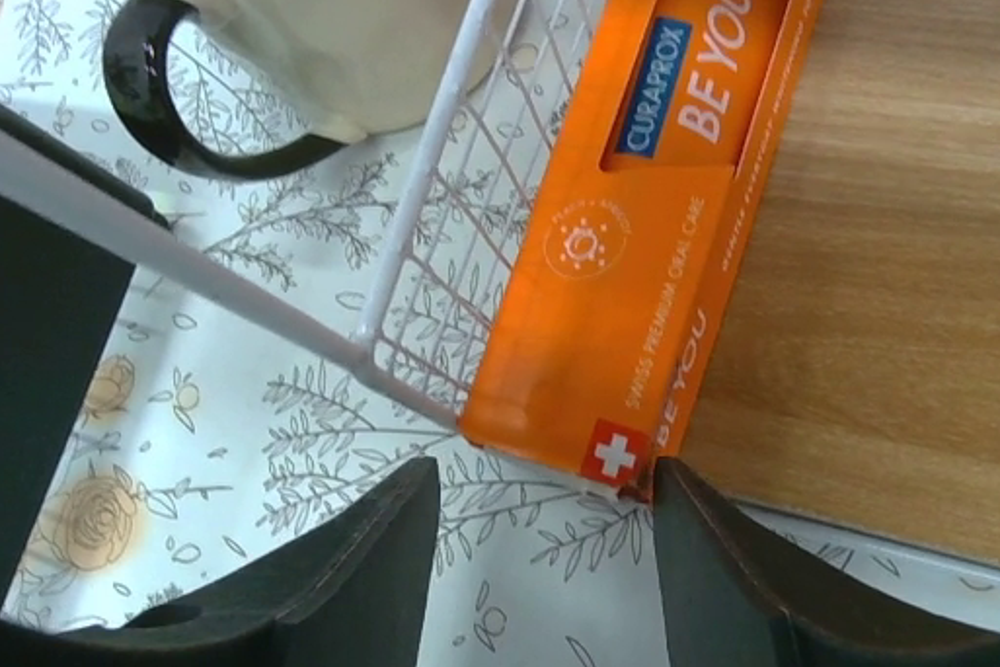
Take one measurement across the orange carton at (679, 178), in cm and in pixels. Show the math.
True span ≈ 4.4 cm
Endpoints: (559, 138), (757, 204)
Apparent span = √((757 - 559)² + (204 - 138)²) = 209 px
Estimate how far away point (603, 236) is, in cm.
14.2
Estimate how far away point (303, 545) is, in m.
0.10
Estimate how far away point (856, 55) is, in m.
0.17
